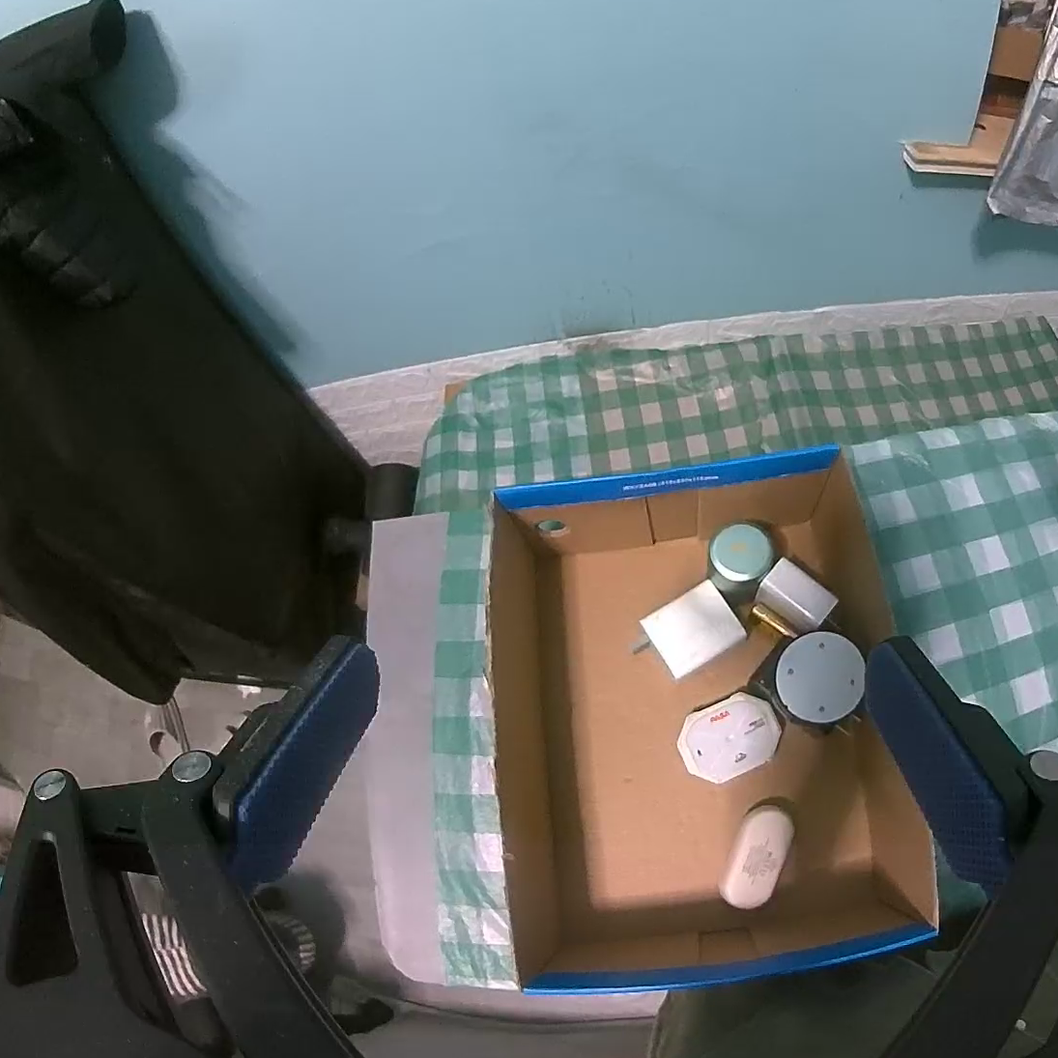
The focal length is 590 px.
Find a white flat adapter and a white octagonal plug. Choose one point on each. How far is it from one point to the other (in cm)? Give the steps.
White flat adapter: pixel (693, 634), depth ≈ 39.3 cm
White octagonal plug: pixel (731, 740), depth ≈ 35.9 cm
Difference across the image ≈ 7.1 cm
Depth difference = 39.3 − 35.9 = 3.4 cm
Straight-line distance = √(difference across the image² + depth difference²) = √(7.1² + 3.4²) = 7.9 cm
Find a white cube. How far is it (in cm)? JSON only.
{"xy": [794, 595], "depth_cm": 37.7}
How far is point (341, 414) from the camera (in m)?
1.059
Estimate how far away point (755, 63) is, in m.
0.559
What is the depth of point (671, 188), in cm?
71.7
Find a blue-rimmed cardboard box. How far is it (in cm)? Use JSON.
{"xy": [585, 784], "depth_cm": 37.3}
